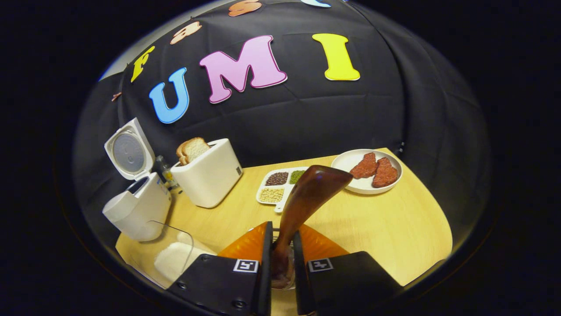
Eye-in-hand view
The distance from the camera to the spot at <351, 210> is 243 millimetres.
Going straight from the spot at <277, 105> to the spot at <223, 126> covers 265 millimetres.
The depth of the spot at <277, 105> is 516 millimetres.
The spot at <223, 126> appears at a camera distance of 581 millimetres.
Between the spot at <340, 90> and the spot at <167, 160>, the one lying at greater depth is the spot at <167, 160>.
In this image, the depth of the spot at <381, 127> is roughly 503 millimetres.
